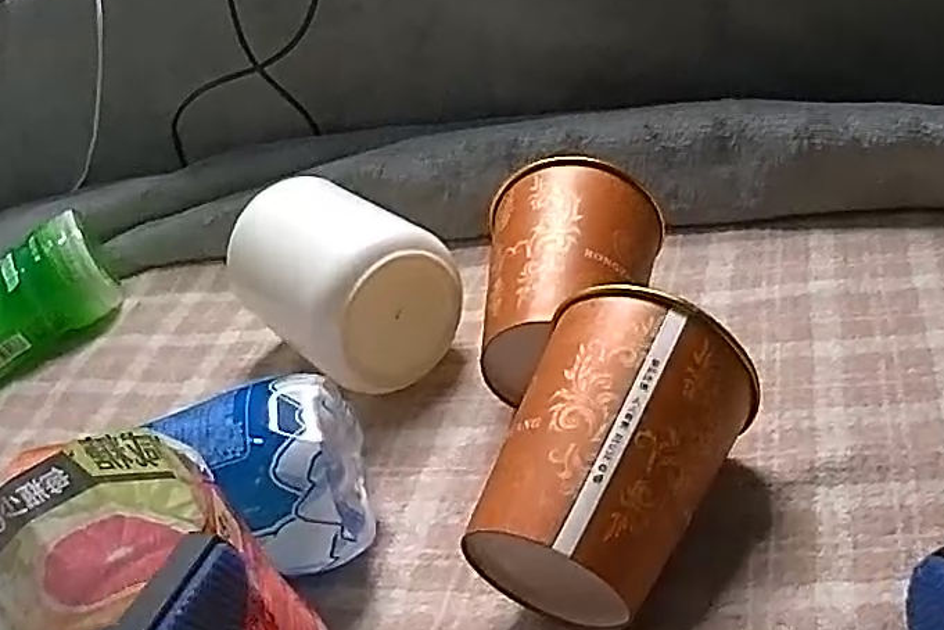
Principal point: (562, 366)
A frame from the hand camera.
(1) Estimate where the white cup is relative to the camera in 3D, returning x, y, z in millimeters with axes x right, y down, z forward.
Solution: -84, -13, 310
